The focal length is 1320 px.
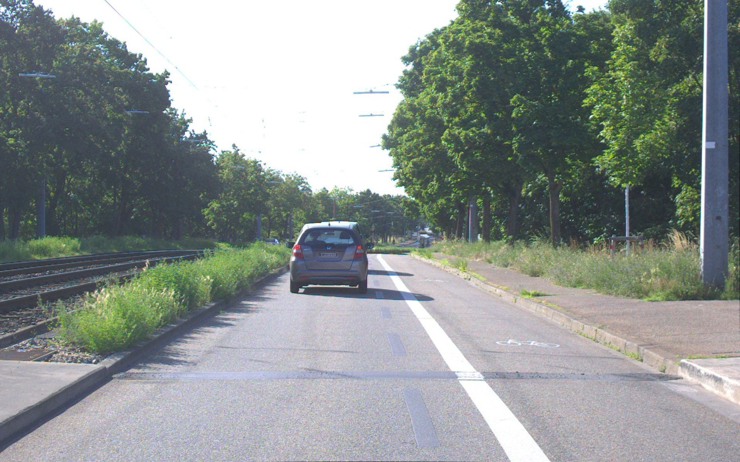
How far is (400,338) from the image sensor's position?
56.1 feet

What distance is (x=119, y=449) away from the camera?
861cm

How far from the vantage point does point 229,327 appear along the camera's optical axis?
18271 millimetres

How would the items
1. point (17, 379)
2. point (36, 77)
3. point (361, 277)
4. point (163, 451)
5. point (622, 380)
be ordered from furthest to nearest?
point (36, 77)
point (361, 277)
point (622, 380)
point (17, 379)
point (163, 451)

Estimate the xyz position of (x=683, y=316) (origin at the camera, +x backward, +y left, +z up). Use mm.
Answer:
(-19676, -4703, -1336)

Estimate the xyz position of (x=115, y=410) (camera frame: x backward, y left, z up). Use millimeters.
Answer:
(-10275, 1957, -1428)

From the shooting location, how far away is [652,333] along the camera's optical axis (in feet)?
56.0

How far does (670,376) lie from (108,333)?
5.83m

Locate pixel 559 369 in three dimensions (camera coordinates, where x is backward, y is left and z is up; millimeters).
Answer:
(-13924, -2027, -1494)

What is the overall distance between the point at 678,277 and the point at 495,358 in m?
10.6

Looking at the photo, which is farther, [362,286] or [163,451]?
[362,286]

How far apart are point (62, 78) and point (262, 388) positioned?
2320 inches

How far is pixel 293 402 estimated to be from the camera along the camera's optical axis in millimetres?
10829

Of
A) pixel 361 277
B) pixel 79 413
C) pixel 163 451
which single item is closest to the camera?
pixel 163 451

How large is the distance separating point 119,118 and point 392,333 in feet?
183

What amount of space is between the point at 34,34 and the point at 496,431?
61743mm

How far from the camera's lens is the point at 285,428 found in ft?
31.5

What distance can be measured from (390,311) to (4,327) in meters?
8.35

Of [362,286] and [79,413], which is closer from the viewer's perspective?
[79,413]

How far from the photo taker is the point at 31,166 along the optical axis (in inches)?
2682

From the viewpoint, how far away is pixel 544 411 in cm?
1065

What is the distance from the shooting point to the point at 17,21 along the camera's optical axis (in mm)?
67188
